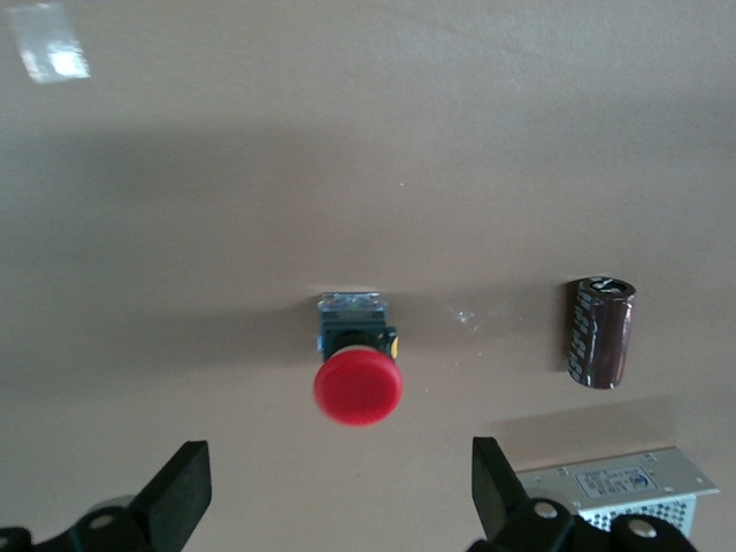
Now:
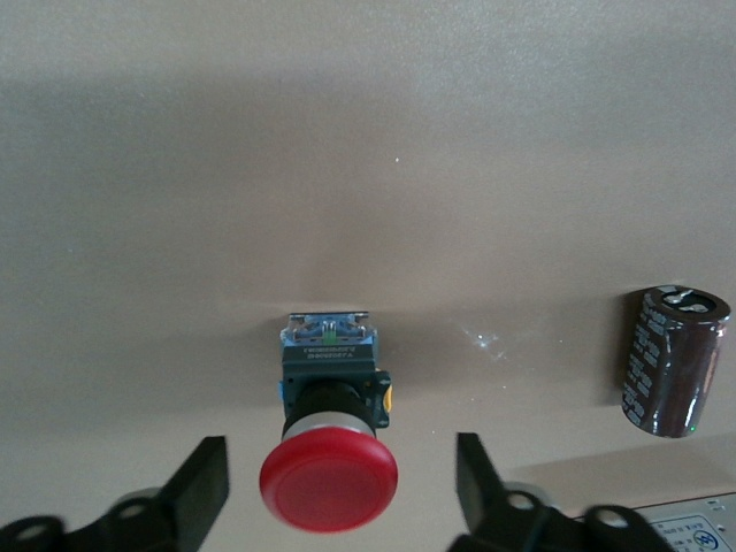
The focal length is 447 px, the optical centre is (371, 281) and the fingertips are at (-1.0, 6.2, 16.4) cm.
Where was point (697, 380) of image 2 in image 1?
[617, 343]
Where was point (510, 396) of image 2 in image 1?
[484, 361]
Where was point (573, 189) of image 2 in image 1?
[523, 206]
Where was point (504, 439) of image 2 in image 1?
[481, 398]
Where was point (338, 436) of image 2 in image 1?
[366, 355]
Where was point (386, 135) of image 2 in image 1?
[395, 168]
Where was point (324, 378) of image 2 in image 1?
[351, 331]
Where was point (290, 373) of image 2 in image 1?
[328, 326]
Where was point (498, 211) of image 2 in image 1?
[472, 220]
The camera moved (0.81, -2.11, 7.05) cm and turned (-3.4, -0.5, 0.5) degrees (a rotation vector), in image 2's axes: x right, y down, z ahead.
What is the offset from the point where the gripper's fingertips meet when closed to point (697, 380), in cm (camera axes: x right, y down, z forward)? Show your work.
Same point in image 1: (617, 343)
Lens distortion: small
Without the rotation = (617, 343) rotated by (3.4, 0.5, -0.5) degrees = (621, 314)
Shift in x = 621 - 697 = -76 px
Pixels from centre = 621 - 371 = 250 px
Depth = (focal length · move right - pixels from centre · move ahead) / shift = (447 · 0.81 - 250 · 7.05) / (-76) = (362.07 - 1762.5) / (-76) = -1400.43 / (-76) = 18.4 cm
Right of the camera ≈ 13.6 cm
Down from the camera ≈ 4.1 cm
From the fingertips = (right, down, depth) - fingertips = (13.6, 4.1, 18.4) - (-1.0, 6.2, 16.4) = (14.6, -2.1, 2.0) cm
Is that point where the fingertips would close? no
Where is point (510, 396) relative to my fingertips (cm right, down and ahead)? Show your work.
Same point in image 1: (484, 361)
Lens distortion: small
Without the rotation = (484, 361) rotated by (3.4, 0.5, -0.5) degrees = (488, 333)
Shift in y = 333 - 396 = -63 px
Pixels from centre = 333 - 281 = 52 px
Depth = (focal length · move down - pixels from centre · move ahead) / shift = (447 · (-2.11) - 52 · 7.05) / (-63) = (-943.17 - 366.6) / (-63) = -1309.77 / (-63) = 20.8 cm
Right of the camera = (x - centre x) · depth / focal length = (510 - 371) · 20.8 / 447 = 6.5 cm
Down from the camera = (y - centre y) · depth / focal length = (396 - 281) · 20.8 / 447 = 5.4 cm
From the fingertips = (right, down, depth) - fingertips = (6.5, 5.4, 20.8) - (-1.0, 6.2, 16.4) = (7.5, -0.8, 4.4) cm
Is that point where the fingertips would close? no
